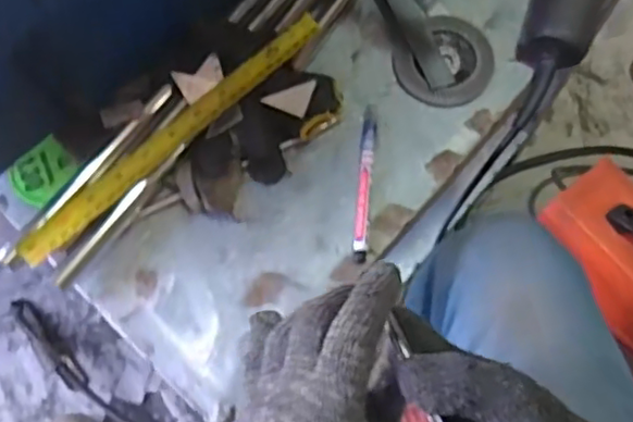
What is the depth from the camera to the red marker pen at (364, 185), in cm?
56.6
